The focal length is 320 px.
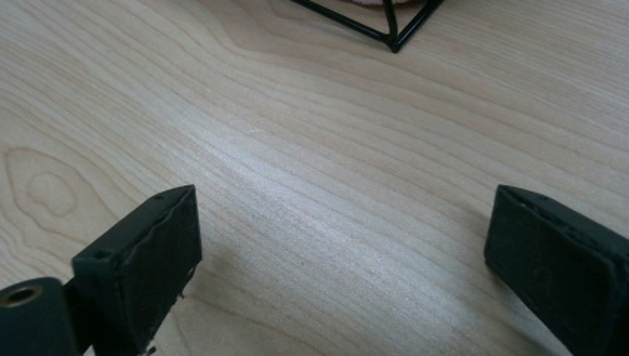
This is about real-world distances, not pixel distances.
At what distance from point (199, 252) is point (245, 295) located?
0.02 m

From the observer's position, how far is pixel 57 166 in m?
0.12

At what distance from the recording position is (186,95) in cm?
13.5

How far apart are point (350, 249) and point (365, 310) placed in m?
0.02

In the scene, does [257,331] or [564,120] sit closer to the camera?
[257,331]

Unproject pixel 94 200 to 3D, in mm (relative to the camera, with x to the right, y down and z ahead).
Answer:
(-80, 8, 117)

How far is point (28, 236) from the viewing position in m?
0.11

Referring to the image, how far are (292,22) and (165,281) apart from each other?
124mm

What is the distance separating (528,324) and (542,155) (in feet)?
0.18

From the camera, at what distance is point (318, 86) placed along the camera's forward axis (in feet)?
0.43

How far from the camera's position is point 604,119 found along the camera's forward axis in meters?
0.11

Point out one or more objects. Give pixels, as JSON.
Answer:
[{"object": "wire stand", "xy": [392, 25]}]

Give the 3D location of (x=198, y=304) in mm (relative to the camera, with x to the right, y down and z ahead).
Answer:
(-35, 39, 98)

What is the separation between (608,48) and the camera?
12.7 cm

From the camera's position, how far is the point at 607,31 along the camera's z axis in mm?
130

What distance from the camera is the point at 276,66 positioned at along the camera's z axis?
13.7cm

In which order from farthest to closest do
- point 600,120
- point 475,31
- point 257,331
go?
point 475,31, point 600,120, point 257,331

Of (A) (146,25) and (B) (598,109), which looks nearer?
(B) (598,109)
